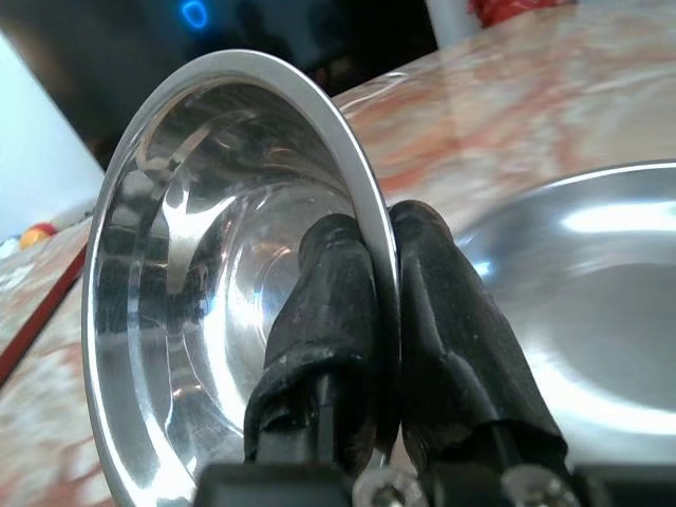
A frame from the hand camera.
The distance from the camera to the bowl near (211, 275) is 0.16 m.
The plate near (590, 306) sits 0.22 m from the camera.
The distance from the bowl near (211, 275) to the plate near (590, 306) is 0.19 m.
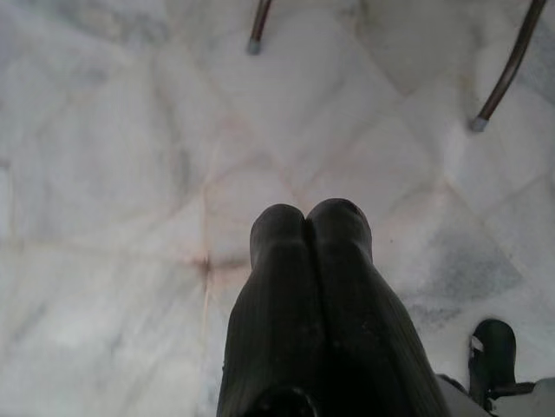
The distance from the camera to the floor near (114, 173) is 0.66 m.
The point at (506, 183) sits 0.64 m from the camera.
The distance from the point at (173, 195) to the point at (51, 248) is 0.24 m.
